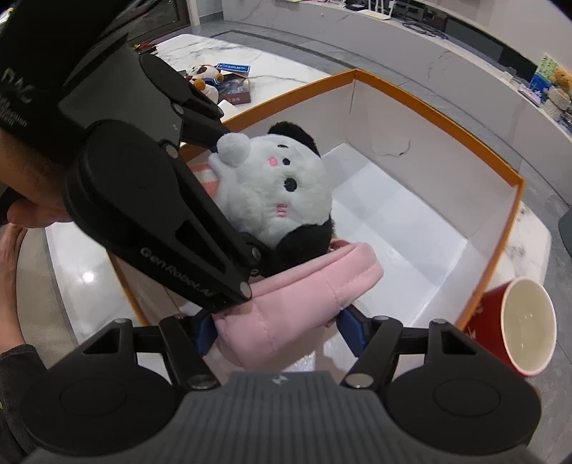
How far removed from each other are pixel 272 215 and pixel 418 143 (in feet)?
0.634

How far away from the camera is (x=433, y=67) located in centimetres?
104.5

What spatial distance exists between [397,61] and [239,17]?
61.76 inches

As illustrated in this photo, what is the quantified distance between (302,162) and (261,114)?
3.97 inches

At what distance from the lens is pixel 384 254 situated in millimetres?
255

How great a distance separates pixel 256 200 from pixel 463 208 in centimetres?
22.7

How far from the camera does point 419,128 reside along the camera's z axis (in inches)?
9.02

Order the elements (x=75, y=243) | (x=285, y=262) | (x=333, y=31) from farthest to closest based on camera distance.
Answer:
1. (x=333, y=31)
2. (x=75, y=243)
3. (x=285, y=262)

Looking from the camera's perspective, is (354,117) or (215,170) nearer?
(215,170)

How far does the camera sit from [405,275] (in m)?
0.242

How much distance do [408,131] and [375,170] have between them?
0.242 feet

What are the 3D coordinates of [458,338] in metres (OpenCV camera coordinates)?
(0.056, 0.032, 0.068)

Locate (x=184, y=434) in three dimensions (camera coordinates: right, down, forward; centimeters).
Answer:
(-1.9, 3.8, 4.0)

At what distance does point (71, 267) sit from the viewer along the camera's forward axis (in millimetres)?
249

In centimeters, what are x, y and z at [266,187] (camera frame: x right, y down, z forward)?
(-0.9, -3.1, 15.2)

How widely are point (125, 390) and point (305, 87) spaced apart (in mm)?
273

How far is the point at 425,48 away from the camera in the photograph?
988 mm

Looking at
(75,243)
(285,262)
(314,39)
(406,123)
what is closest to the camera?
(285,262)

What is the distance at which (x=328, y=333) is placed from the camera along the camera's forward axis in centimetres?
22.0

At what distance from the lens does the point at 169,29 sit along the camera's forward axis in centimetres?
185.8

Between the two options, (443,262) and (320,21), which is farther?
(320,21)

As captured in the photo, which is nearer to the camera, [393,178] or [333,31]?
[393,178]

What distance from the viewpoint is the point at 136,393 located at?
0.155 ft
